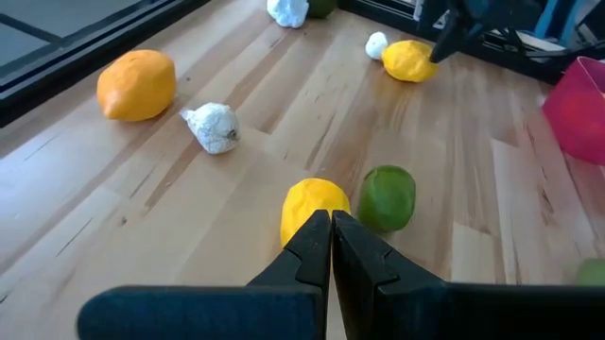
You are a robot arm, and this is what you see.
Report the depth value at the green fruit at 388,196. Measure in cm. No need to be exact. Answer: 22
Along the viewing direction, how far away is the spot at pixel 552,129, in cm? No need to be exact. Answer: 39
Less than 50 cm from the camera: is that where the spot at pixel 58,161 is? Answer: yes
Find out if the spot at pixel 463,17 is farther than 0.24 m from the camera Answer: yes
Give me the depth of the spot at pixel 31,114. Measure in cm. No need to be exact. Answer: 25
